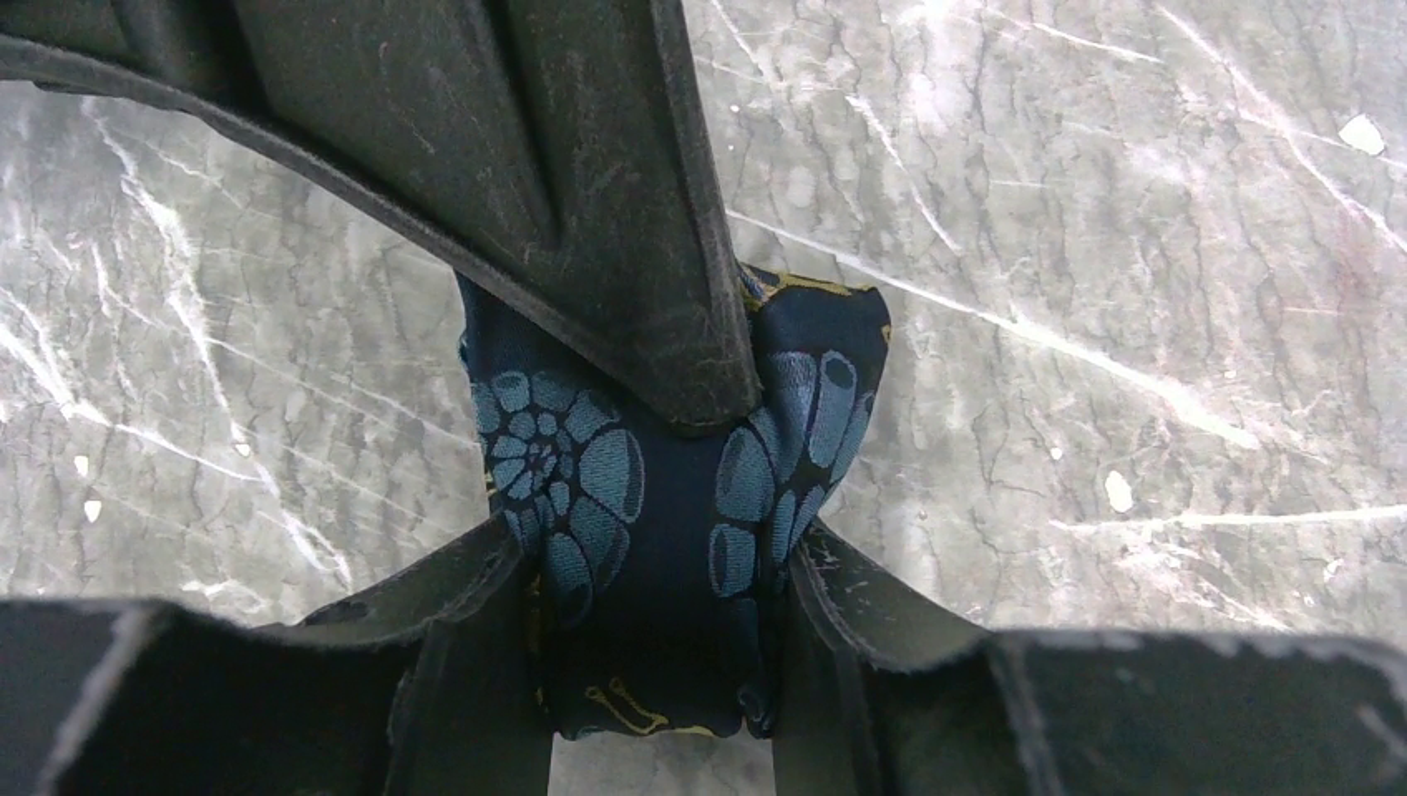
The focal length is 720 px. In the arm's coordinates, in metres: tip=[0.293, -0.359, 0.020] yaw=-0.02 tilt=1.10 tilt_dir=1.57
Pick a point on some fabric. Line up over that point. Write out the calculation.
Fabric: pixel (661, 518)
Where the gripper would land: (672, 486)
Offset right in the picture ≈ 0.001 m
Offset up in the picture ≈ -0.009 m
Picture right, in the arm's axes = (cos(yaw), sin(yaw)) = (cos(-0.02), sin(-0.02)) = (1.000, -0.020)
Picture up, in the arm's axes = (-sin(yaw), cos(yaw)) = (0.020, 1.000)
Move = offset right * picture right + offset up * picture up = 0.001 * (1.000, -0.020) + (-0.009) * (0.020, 1.000) = (0.001, -0.009) m
Target = tip + move = (0.293, -0.359) + (0.001, -0.009) = (0.294, -0.368) m
Distance to move = sqrt(0.001^2 + (-0.009)^2) = 0.009 m
Lined up already (within 0.02 m)? 0.009 < 0.02, so yes
